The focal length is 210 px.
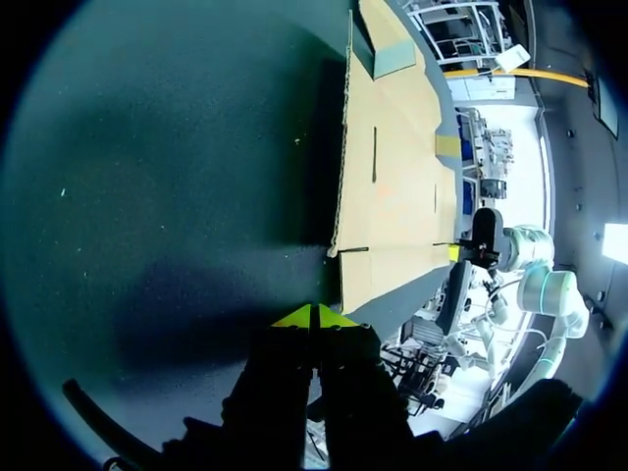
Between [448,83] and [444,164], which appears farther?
[448,83]

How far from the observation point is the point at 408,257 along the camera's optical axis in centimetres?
19.4

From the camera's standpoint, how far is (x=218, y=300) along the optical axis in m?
0.07

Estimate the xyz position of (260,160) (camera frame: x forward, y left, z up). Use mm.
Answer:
(82, 23, 29)

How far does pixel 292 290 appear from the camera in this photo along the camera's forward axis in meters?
0.10

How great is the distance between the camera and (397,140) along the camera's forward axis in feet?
0.53

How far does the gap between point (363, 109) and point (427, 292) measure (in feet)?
1.01

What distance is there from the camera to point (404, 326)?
154.5cm

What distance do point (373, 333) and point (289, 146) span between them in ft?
0.30

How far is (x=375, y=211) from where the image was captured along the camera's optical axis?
138 millimetres

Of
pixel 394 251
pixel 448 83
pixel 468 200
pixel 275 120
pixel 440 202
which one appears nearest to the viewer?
pixel 275 120

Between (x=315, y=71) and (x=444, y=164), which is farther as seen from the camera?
(x=444, y=164)

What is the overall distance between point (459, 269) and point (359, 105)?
4.358 ft

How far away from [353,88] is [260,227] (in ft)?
0.34

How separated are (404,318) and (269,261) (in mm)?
227

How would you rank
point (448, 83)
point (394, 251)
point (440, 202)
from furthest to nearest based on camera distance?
point (448, 83) > point (440, 202) > point (394, 251)

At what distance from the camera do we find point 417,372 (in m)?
2.01

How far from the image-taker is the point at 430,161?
0.24 meters

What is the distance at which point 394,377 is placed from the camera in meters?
2.34

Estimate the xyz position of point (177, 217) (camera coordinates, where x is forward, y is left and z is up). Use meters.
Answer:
(0.061, 0.048, 0.004)

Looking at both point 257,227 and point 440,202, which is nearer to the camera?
point 257,227

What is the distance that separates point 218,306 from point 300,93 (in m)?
0.11

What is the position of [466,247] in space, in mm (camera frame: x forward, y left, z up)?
(296, -267, -32)
